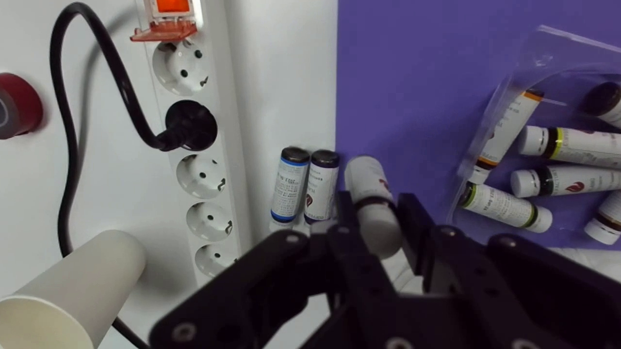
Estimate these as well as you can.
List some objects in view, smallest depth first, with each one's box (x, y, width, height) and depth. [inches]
clear plastic container: [447, 26, 174, 224], 8.0 in
black power plug: [158, 100, 60, 51], 9.7 in
purple sheet: [337, 0, 284, 250], 10.7 in
white cylindrical cup: [0, 230, 146, 119], 10.9 in
white power strip: [145, 0, 106, 286], 11.4 in

